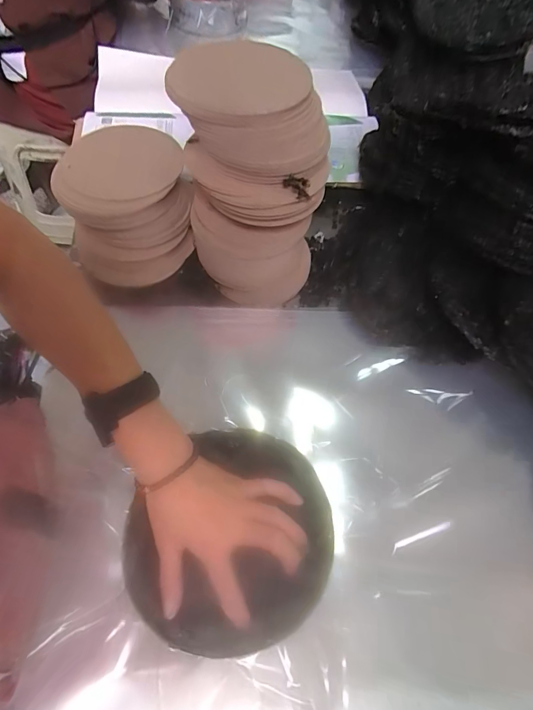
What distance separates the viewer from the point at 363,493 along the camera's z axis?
0.48 m

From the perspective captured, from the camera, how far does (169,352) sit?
495mm

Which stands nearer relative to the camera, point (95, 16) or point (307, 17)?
point (95, 16)

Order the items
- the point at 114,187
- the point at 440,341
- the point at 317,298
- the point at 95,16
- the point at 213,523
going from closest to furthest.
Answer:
the point at 213,523 < the point at 114,187 < the point at 440,341 < the point at 317,298 < the point at 95,16

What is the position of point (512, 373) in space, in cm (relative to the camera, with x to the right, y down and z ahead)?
(29.3, 2.3, 47.5)

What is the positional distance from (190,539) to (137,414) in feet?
0.37

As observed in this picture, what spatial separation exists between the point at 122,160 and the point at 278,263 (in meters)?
0.22

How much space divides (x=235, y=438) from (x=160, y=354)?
0.17 meters

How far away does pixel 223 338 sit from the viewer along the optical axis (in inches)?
20.31

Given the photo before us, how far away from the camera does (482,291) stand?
0.45 metres

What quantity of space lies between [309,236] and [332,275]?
0.09m

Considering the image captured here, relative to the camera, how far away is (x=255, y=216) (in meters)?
0.43

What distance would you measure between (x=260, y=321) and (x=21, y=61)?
0.78 metres

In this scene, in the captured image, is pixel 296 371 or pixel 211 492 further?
pixel 296 371

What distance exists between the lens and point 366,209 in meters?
0.63

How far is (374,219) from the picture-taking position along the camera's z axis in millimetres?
609

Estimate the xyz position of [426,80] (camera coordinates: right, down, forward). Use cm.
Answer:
(26.8, -46.0, 66.7)

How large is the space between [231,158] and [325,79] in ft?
1.76

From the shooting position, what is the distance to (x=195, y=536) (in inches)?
12.93

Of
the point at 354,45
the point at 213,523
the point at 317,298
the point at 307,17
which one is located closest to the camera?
the point at 213,523

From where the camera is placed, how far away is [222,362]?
507 mm

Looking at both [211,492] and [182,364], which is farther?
[182,364]

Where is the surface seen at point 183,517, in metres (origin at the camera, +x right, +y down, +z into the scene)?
(-0.069, 0.135, 0.331)
